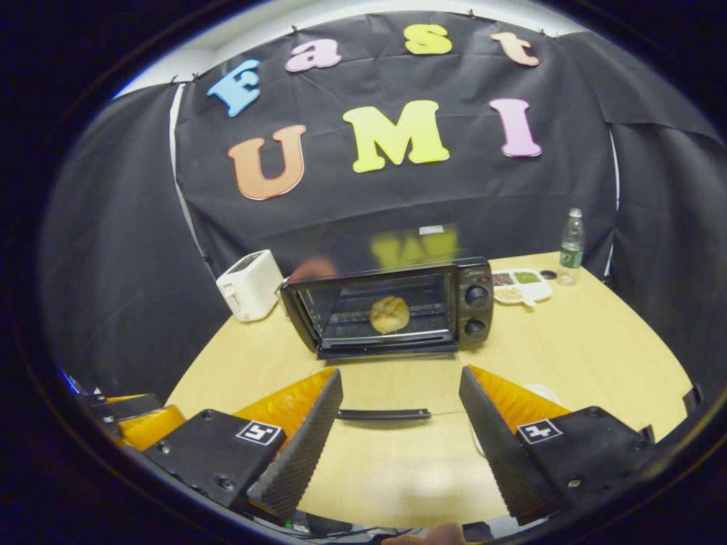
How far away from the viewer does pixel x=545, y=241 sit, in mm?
That's 752 millimeters.
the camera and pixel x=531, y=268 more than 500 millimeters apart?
Yes
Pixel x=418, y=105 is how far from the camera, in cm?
The depth is 67.1 centimeters.
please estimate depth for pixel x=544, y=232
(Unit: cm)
It's roughly 73.9 centimeters from the lens.
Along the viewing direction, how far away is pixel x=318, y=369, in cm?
Estimated at 45.3 centimeters.
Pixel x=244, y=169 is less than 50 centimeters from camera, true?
No
